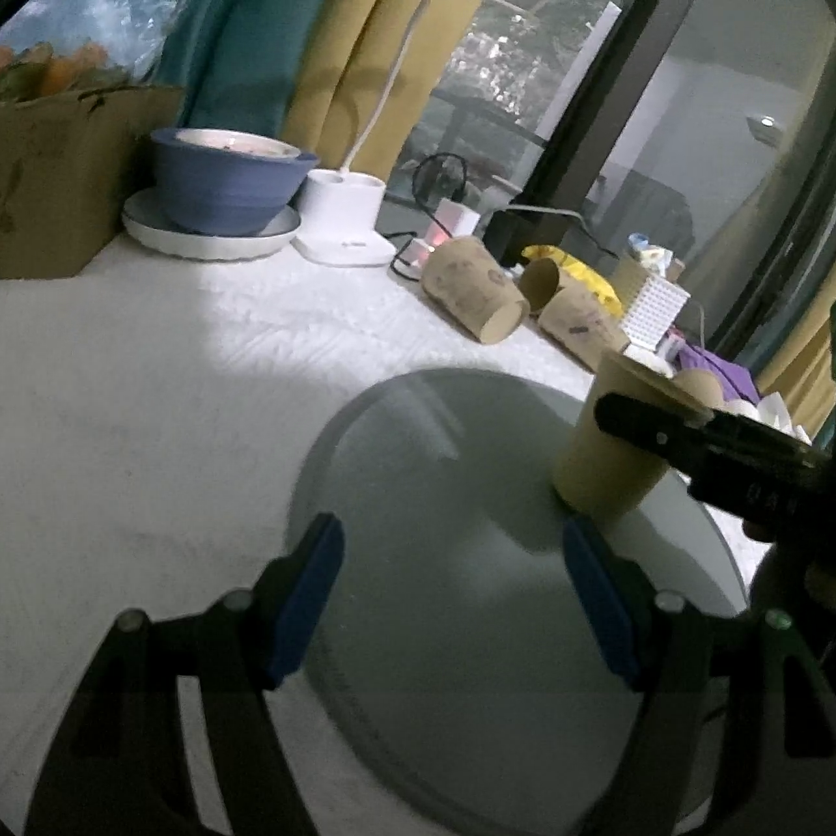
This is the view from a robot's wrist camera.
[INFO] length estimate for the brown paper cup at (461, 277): 10.1 cm.
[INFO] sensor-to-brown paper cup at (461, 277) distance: 32.6 cm.
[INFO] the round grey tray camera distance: 12.6 cm.
